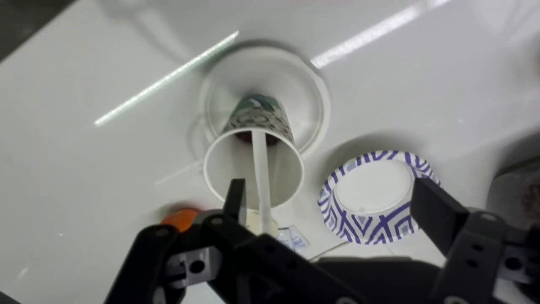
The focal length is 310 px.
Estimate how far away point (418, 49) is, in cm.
31.9
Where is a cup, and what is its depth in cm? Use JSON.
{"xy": [235, 153], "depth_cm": 34.5}
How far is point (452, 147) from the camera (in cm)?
38.3
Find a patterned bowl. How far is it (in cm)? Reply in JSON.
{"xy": [366, 191], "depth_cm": 42.2}
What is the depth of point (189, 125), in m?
0.374
